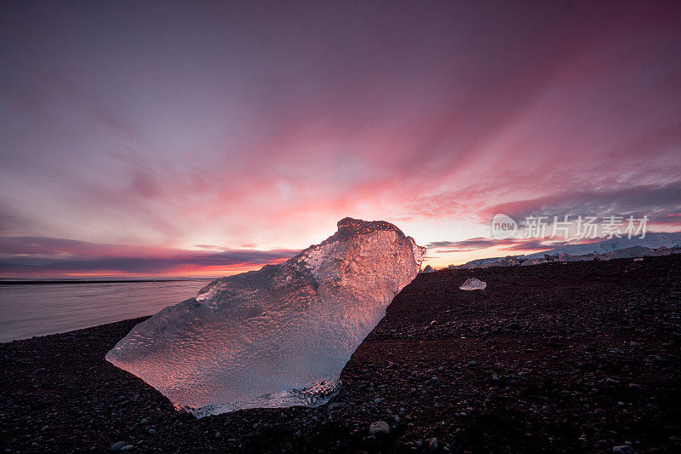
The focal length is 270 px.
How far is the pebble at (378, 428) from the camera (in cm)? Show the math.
Endpoints: (369, 428), (389, 428)
Physical size ~ 20.0 cm
Size in the image = 389 - 369 = 20 px
Depth = focal length * physical size / size in the image = 270 * 20.0 / 20 = 270.0 cm
